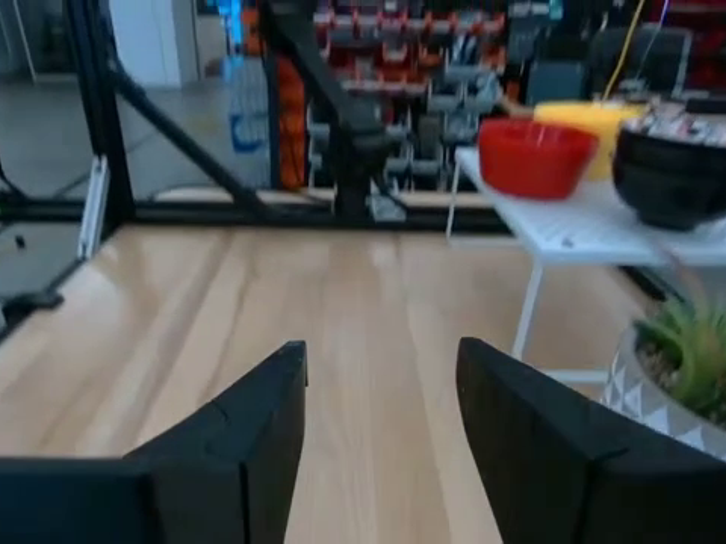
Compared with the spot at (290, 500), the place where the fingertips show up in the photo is higher.
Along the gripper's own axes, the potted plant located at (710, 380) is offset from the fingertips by 18.5 cm right, 8.3 cm down and 12.1 cm forward.
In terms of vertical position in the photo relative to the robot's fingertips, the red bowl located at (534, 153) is further up.
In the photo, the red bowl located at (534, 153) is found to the right of the gripper.
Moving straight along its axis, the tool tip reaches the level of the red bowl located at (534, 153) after 39.1 cm.
